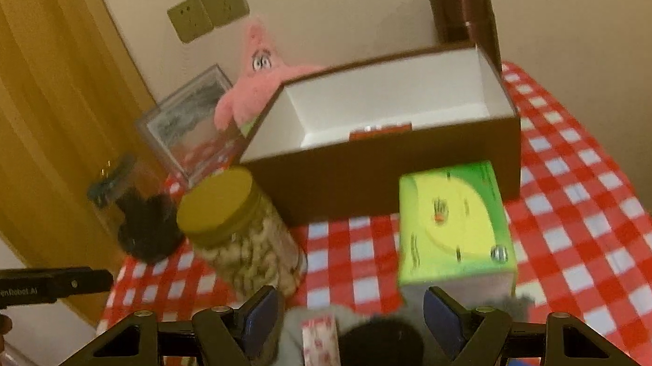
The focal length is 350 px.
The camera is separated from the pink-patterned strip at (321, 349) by 10.7 inches.
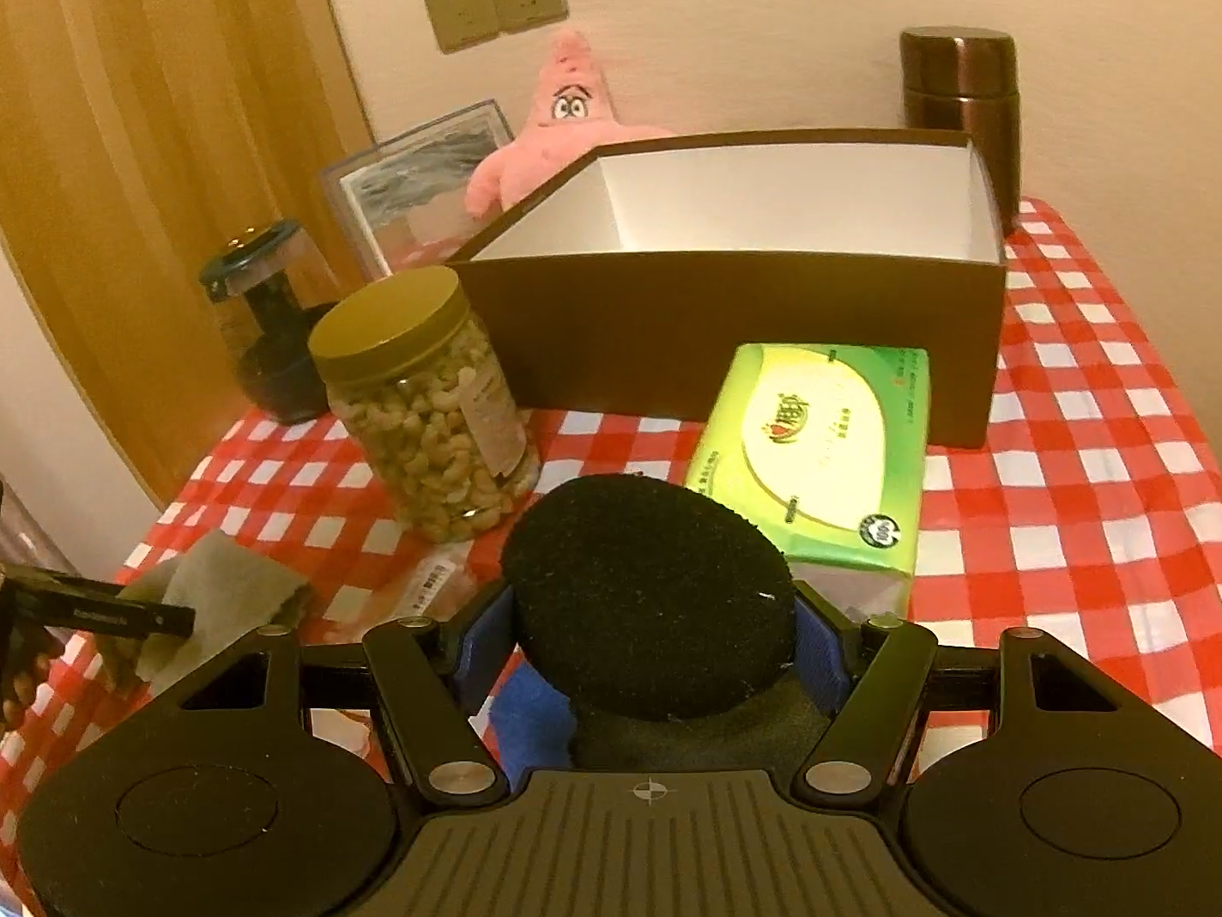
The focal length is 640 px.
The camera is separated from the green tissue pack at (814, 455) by 9.7 inches.
